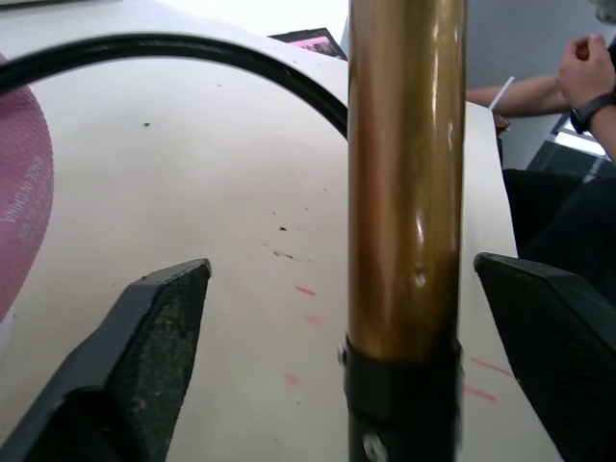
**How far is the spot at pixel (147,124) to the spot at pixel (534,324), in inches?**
roughly 11.7 inches

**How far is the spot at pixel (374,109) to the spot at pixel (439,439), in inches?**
roughly 2.8 inches

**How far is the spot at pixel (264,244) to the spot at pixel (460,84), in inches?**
roughly 6.0 inches

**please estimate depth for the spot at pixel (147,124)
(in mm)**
roughly 296 millimeters

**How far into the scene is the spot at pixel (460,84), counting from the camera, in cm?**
roughly 8.3 centimeters

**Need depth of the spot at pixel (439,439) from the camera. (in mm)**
roughly 78 millimeters

